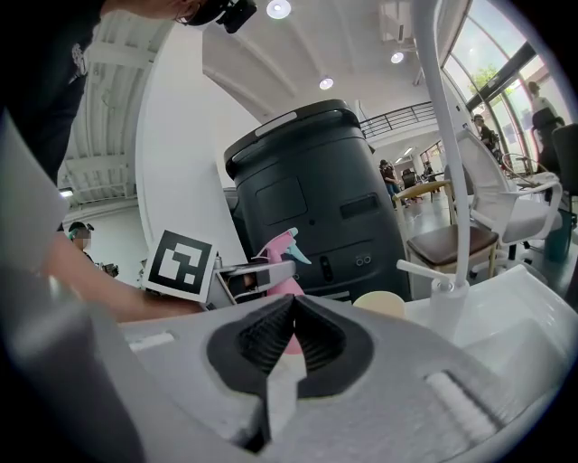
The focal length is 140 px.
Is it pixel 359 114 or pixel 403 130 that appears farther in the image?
pixel 359 114

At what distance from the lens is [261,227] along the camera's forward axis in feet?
1.546

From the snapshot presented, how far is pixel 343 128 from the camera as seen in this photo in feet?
1.174

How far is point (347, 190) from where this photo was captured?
1.229 feet

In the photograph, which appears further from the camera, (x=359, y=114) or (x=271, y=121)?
(x=359, y=114)

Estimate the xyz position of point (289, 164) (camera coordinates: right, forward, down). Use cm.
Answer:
(-0.4, 40.4, -20.4)

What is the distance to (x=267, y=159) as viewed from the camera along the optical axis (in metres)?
0.422

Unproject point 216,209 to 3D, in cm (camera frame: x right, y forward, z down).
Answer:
(-23.6, 40.1, -6.3)

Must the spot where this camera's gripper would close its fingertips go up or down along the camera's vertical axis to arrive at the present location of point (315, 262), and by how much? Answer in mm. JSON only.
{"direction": "down", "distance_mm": 55}

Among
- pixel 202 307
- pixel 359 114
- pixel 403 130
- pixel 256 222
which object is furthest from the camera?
pixel 359 114

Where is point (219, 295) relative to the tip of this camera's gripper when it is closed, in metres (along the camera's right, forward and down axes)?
(-0.066, 0.016, 0.015)

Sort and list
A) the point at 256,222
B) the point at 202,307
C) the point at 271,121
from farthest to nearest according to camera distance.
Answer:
1. the point at 256,222
2. the point at 271,121
3. the point at 202,307

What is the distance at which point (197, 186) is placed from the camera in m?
0.355

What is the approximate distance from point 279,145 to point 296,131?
0.228 ft

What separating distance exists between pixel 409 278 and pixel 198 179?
799 millimetres

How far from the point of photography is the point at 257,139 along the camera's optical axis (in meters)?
0.360

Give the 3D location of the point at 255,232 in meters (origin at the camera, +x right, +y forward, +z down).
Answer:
(-0.130, 0.490, 0.013)

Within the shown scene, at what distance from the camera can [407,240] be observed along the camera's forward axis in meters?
0.615

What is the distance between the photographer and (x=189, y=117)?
0.340 m

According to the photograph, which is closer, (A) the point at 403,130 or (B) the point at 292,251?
(B) the point at 292,251

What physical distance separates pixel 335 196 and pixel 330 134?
0.652 feet

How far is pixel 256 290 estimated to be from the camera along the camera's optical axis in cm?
15.9

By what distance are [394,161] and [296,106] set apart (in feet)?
15.637

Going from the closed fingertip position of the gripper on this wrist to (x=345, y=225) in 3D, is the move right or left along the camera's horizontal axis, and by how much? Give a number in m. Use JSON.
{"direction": "right", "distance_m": 0.169}

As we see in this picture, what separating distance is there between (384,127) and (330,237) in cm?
631.1

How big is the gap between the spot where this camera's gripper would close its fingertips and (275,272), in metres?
0.073

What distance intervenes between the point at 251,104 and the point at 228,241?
5.801 meters
